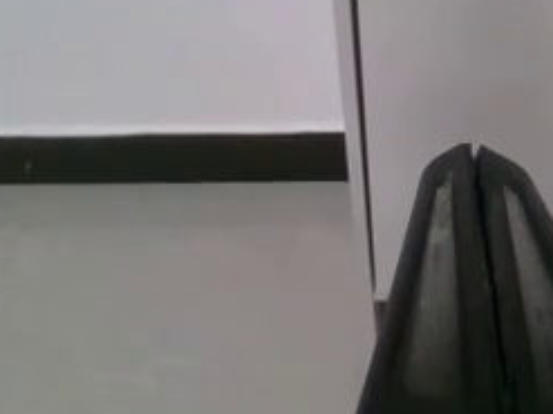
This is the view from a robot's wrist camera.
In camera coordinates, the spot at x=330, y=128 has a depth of 26 inches.
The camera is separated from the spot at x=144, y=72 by 25 inches.
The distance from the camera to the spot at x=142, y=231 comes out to 27 inches.
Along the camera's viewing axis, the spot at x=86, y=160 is 28 inches out.
